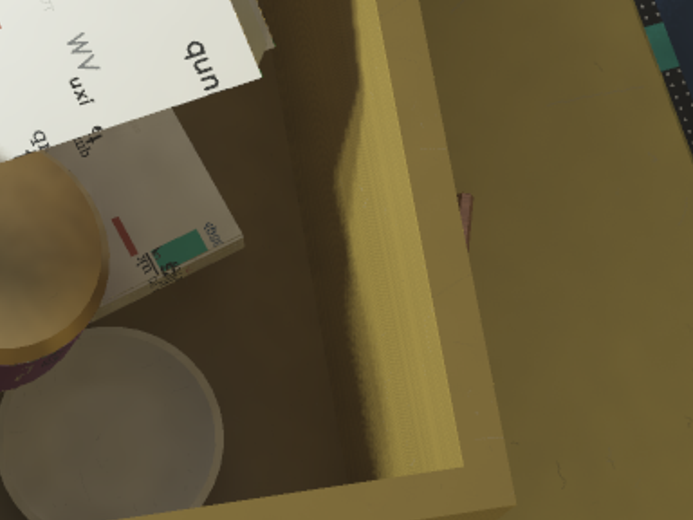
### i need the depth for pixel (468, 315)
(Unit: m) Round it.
Roughly 0.59 meters from the viewpoint.

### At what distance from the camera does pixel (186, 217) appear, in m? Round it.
Pixel (186, 217) sits about 0.75 meters away.

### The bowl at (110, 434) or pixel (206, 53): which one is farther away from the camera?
It would be the bowl at (110, 434).

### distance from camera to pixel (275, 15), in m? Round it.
Looks like 0.81 meters.

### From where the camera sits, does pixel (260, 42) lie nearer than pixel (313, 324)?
Yes

